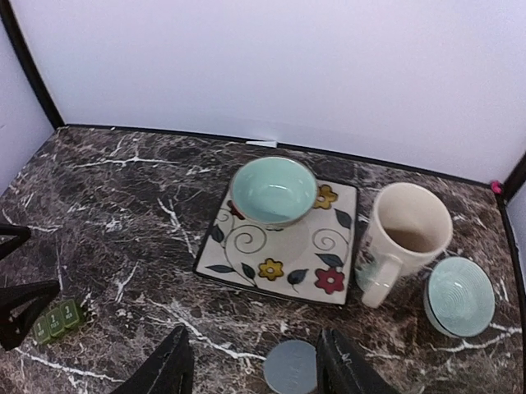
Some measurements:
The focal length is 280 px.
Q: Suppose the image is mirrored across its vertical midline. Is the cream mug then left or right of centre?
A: left
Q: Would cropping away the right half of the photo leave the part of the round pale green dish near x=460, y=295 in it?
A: no
